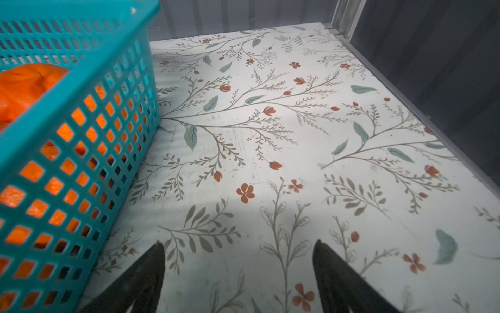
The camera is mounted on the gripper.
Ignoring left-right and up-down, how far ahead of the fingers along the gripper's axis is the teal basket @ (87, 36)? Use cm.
16cm

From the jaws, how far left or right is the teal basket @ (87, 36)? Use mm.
left 172mm

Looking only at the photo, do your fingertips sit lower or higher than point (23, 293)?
higher

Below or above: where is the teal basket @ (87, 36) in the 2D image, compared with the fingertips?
above

